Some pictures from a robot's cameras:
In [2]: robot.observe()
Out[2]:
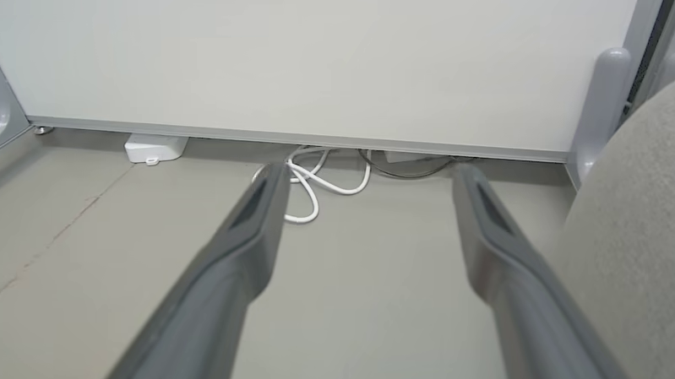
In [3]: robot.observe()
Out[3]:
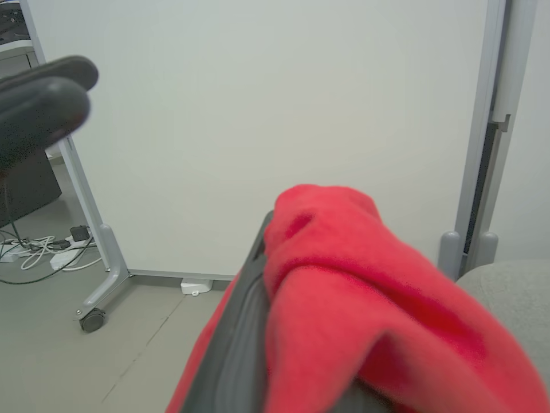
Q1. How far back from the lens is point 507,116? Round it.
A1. Approximately 50 centimeters

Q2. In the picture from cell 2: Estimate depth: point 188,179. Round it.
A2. Approximately 73 centimeters

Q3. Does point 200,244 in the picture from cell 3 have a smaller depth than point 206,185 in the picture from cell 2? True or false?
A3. False

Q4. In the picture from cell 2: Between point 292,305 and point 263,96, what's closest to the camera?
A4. Point 292,305

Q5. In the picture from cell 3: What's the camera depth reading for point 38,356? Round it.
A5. Approximately 75 centimeters

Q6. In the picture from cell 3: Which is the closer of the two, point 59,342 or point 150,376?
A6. Point 150,376

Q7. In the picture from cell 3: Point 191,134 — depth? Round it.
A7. Approximately 68 centimeters

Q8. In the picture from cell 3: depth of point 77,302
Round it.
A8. Approximately 93 centimeters

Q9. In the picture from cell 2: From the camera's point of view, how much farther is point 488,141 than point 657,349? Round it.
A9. Approximately 42 centimeters

